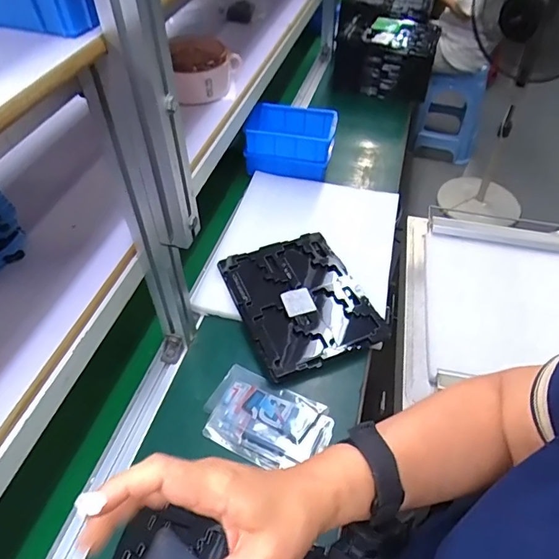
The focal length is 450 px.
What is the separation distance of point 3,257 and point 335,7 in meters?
1.314

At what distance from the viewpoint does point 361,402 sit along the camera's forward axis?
0.704m

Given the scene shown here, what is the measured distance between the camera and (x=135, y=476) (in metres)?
0.244

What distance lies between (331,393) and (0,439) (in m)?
0.438

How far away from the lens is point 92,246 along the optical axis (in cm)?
62.7

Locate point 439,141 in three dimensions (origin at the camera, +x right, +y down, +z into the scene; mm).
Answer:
(845, -731, 2383)

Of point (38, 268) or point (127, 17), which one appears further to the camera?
point (38, 268)

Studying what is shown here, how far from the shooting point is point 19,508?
2.160ft

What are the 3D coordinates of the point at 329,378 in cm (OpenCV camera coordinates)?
(7.9, 15.6, 71.1)

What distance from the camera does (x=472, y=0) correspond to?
172.3cm

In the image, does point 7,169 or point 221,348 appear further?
point 221,348

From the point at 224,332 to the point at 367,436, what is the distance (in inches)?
18.65

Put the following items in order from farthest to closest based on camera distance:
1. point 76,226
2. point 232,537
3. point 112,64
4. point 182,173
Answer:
point 76,226 → point 182,173 → point 112,64 → point 232,537

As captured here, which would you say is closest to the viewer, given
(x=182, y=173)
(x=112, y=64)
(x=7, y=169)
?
(x=112, y=64)

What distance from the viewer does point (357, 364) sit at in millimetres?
734

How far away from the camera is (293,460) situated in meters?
0.637

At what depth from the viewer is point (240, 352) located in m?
0.745

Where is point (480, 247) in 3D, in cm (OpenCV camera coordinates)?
(43.1, -6.9, 96.5)

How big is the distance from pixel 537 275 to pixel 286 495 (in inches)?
35.34

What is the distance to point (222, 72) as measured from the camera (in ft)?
2.727

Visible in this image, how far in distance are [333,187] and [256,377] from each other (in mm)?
529

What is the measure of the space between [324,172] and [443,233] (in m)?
0.301

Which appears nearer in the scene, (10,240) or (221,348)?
(10,240)
